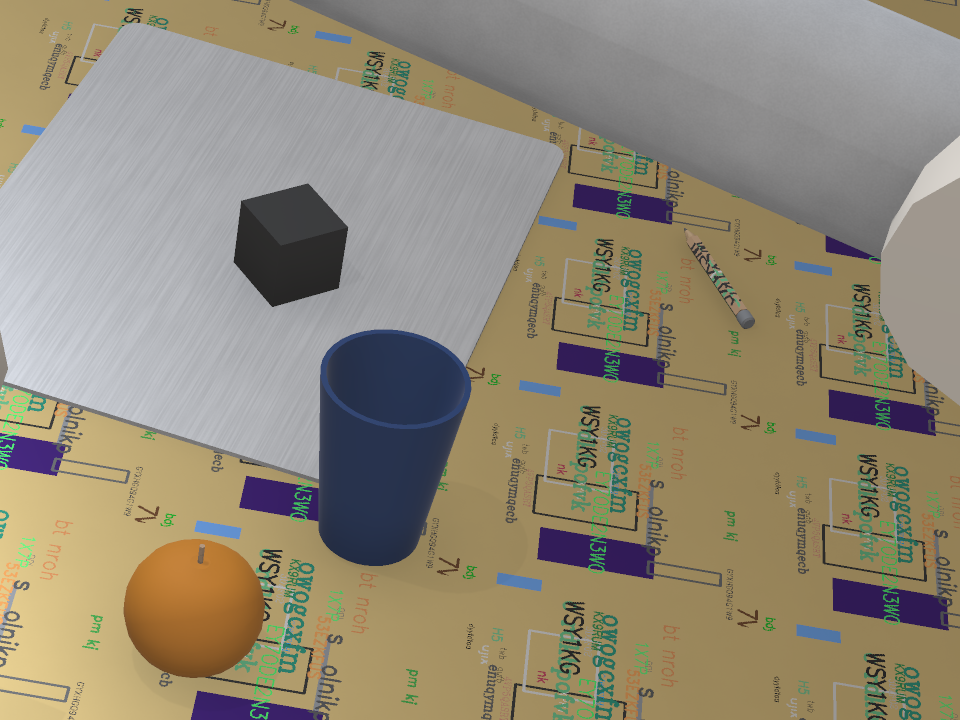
Quick one: depth of the cup at (381, 458), in m? Return JSON.
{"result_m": 1.30}
Which one is deeper in the image, pixel (886, 60) or pixel (656, 329)? Return JSON.
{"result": "pixel (656, 329)"}
Find the depth of the pencil at (719, 280). In m, please. Return JSON.
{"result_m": 1.57}
Pixel (643, 165) is it farther from camera than pixel (688, 595)? Return JSON.
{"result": true}
Give me the depth of the block at (290, 244). In m, please. Return JSON.
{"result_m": 1.47}
